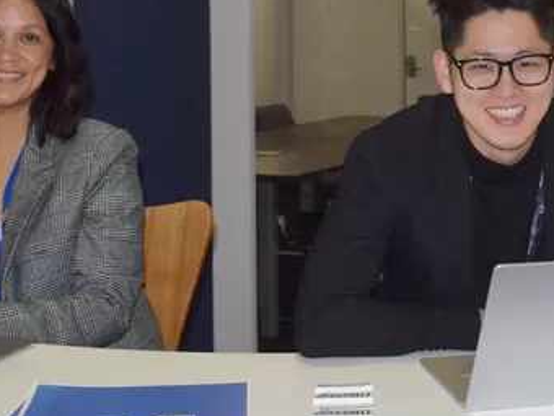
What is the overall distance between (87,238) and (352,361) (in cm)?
79

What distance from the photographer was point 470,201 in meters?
2.54

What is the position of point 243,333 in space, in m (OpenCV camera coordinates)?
(-0.12, 0.44, 4.86)

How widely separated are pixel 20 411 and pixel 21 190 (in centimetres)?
101

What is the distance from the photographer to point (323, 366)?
2218 millimetres

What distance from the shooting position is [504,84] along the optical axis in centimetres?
242

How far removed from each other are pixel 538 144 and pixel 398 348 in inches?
23.2

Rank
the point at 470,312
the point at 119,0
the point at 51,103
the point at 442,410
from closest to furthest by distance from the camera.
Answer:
the point at 442,410 → the point at 470,312 → the point at 51,103 → the point at 119,0

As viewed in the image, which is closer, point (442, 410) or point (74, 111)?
point (442, 410)

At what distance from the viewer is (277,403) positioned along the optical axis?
1.98m

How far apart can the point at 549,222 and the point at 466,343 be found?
435mm

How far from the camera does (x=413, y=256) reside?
8.48 ft

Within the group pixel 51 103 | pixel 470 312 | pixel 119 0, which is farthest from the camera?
pixel 119 0

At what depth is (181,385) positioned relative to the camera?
2.08 m

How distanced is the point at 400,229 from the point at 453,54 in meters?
0.34

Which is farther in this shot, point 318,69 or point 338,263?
point 318,69

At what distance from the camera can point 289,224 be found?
193 inches

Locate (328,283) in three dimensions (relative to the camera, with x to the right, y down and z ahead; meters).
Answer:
(0.09, 0.13, 2.45)

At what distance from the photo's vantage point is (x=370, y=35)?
4.69 metres

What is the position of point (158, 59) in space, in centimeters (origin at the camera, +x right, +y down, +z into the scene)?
(-38, -47, 441)

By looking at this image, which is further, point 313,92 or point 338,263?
point 313,92

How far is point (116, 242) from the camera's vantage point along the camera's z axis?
2828 millimetres

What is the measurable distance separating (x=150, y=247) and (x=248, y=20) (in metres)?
1.71
